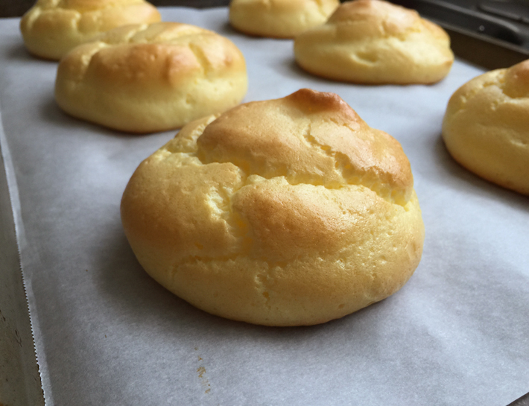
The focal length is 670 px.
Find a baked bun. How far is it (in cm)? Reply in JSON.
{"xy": [278, 211], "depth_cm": 17.8}
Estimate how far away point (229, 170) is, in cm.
19.0
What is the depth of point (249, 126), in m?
0.197
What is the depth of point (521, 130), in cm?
22.8
